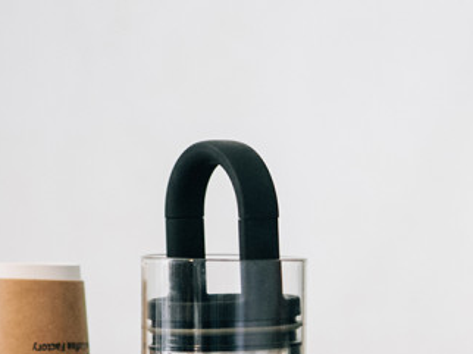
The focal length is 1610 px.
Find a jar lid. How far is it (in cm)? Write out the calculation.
Position in the image: (222, 323)
Opposite edges: (147, 323), (300, 325)
Apparent span = √((300 - 147)² + (325 - 323)²) = 153 px
Real span ≈ 9.2 cm
Depth = focal length × real span / apparent span = 1610 × 9.2 / 153 = 96.8 cm
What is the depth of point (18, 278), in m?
1.105
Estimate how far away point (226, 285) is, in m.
0.972
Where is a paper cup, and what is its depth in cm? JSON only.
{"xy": [31, 341], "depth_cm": 110.4}
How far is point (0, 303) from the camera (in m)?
1.104
